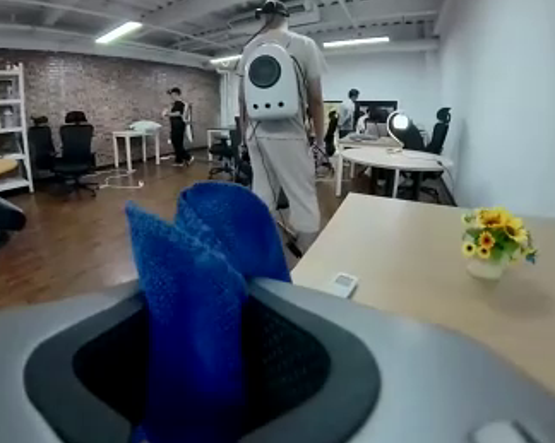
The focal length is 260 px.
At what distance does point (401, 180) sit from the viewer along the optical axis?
3230 mm

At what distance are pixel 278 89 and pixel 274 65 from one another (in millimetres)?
129

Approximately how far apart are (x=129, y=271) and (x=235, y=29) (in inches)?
155.65

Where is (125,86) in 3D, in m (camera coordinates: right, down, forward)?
(-2.867, -2.523, 3.900)

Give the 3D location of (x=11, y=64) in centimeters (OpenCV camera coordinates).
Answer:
(-381.6, -208.8, 199.7)

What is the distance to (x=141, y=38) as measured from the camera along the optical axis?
3478 mm

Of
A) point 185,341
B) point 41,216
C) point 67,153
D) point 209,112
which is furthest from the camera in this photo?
point 209,112

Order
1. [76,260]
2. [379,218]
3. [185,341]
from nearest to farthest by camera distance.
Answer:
1. [185,341]
2. [379,218]
3. [76,260]

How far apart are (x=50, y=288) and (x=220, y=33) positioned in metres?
4.617

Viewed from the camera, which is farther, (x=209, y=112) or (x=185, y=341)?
(x=209, y=112)

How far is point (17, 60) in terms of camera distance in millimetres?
2063

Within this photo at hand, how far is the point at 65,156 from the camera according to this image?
2.612 metres

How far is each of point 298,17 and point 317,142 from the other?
2933mm

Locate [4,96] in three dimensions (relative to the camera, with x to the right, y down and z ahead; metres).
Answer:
(-3.613, -1.467, 1.953)

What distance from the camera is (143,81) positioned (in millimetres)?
4195

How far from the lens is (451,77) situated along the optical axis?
3041mm

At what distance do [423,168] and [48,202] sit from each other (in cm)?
380.9

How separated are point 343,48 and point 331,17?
1144 mm

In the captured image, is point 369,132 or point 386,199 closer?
point 386,199

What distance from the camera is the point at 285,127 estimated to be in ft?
4.721

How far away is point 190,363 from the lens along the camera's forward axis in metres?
0.091

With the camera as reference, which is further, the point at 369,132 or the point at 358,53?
the point at 358,53

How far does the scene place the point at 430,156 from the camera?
2.119 metres
